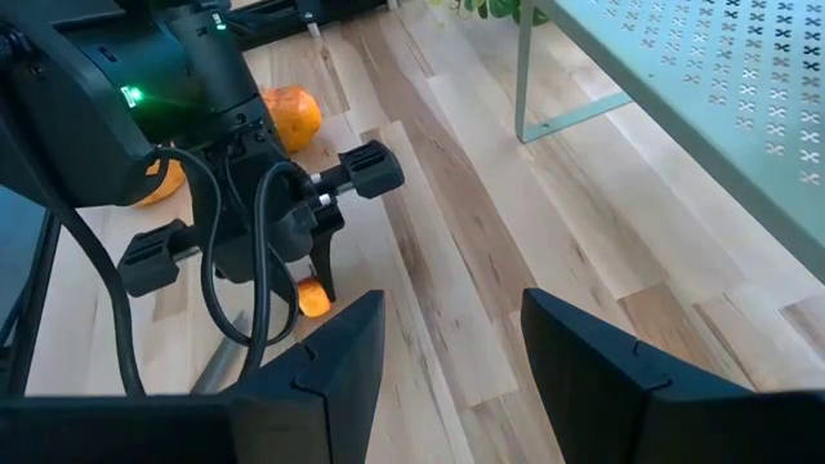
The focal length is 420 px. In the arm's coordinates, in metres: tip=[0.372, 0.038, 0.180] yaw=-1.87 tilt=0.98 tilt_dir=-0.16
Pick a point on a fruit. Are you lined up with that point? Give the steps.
Fruit: at (293, 108)
Where the gripper would land, going straight down: (502, 430)
Gap right in the image ~ -0.158 m
Gap up in the image ~ 0.266 m
Image right, in the arm's axes = (cos(yaw), sin(yaw)) = (cos(-1.87), sin(-1.87)) = (-0.295, -0.956)
Image up, in the arm's axes = (-sin(yaw), cos(yaw)) = (0.956, -0.295)
Move = gap right * image right + gap up * image up = -0.158 * (-0.295, -0.956) + 0.266 * (0.956, -0.295) = (0.301, 0.073) m
New position = tip + move = (0.372, 0.038) + (0.301, 0.073) = (0.673, 0.111) m
Length of the move = sqrt(0.301**2 + 0.073**2) = 0.310 m
Lined up (within 0.02 m)? 0.310 >= 0.02, so no
